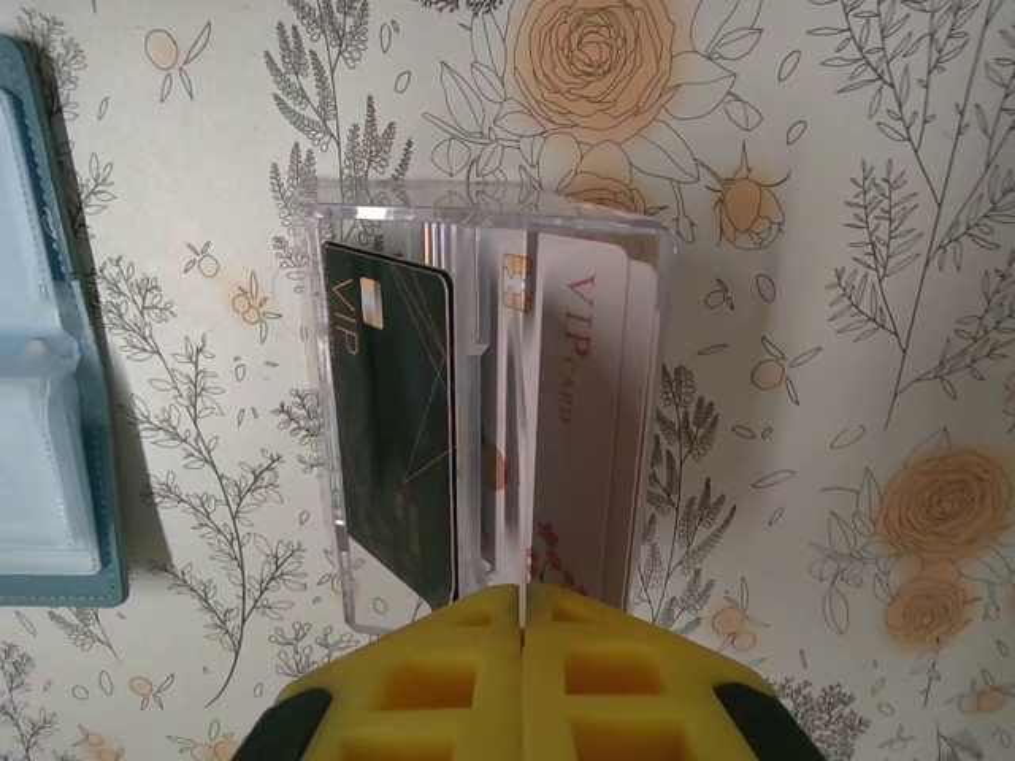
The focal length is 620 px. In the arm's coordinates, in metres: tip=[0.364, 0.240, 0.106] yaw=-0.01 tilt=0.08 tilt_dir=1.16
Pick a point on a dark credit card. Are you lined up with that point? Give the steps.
Dark credit card: pixel (390, 430)
Where the gripper would land: (510, 479)
Error right in the image: about -0.028 m
Error up in the image: about 0.005 m
Image right, in the arm's axes = (cos(yaw), sin(yaw)) = (cos(-0.01), sin(-0.01)) = (1.000, -0.010)
Image up, in the arm's axes = (-sin(yaw), cos(yaw)) = (0.010, 1.000)
Move = error right * image right + error up * image up = -0.028 * (1.000, -0.010) + 0.005 * (0.010, 1.000) = (-0.028, 0.005) m
New position = tip + move = (0.364, 0.240) + (-0.028, 0.005) = (0.336, 0.245) m
Distance to move = sqrt((-0.028)^2 + 0.005^2) = 0.028 m
Lined up (within 0.02 m)? 0.028 >= 0.02, so no
